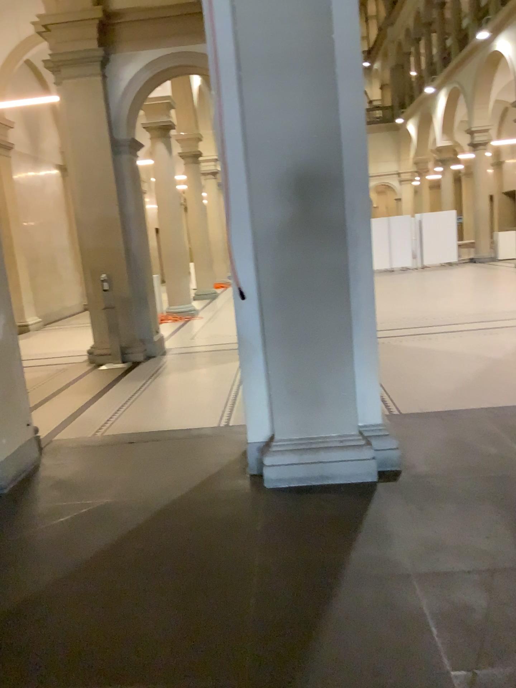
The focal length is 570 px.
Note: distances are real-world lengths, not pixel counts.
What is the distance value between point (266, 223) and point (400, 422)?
79.9 inches

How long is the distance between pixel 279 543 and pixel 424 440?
1.63 metres

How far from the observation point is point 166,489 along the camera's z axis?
12.3ft

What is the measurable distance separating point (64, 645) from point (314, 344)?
2.08 metres

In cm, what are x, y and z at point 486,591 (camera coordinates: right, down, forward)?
(98, 108, 243)

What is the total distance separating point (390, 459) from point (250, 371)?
1069 mm

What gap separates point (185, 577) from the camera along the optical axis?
8.95ft

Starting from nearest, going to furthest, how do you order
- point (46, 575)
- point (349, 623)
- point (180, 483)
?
point (349, 623)
point (46, 575)
point (180, 483)

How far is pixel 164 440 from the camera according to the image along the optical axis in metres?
4.67

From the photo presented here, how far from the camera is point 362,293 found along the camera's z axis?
367 centimetres

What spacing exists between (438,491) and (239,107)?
257 centimetres

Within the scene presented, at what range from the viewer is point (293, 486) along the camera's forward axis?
3584mm

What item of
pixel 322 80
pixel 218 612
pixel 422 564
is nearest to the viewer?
pixel 218 612

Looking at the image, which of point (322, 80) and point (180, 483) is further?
point (180, 483)

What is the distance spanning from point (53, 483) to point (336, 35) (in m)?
3.41

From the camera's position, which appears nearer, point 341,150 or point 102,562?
point 102,562

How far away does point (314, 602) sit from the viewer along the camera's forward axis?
246 centimetres

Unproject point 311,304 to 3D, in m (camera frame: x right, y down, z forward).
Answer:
(0.34, -0.20, 3.54)

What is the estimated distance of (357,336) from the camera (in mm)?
3668

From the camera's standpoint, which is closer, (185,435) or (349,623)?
(349,623)

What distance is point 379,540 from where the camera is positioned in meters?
2.89

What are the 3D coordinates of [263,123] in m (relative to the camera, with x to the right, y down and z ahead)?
(0.04, -1.25, 3.37)

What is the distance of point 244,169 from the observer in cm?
349
